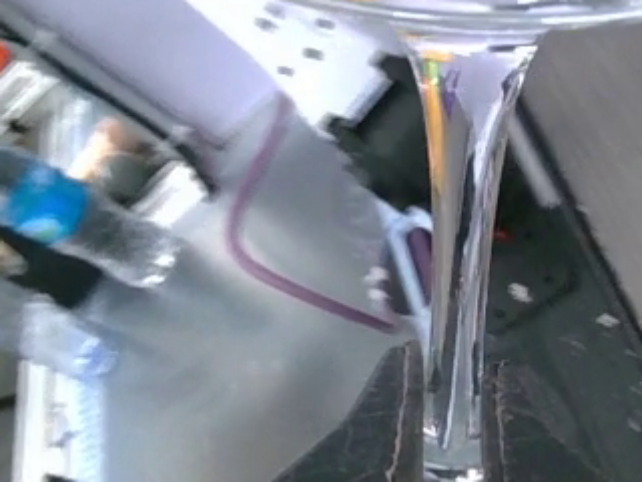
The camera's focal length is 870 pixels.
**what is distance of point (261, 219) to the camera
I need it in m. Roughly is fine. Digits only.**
0.81

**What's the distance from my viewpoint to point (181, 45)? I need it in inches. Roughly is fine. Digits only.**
33

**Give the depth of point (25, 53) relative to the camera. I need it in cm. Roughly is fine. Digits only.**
80

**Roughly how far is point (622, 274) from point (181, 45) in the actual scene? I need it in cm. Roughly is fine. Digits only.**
50

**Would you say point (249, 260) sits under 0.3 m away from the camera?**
No.

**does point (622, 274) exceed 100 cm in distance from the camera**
No.

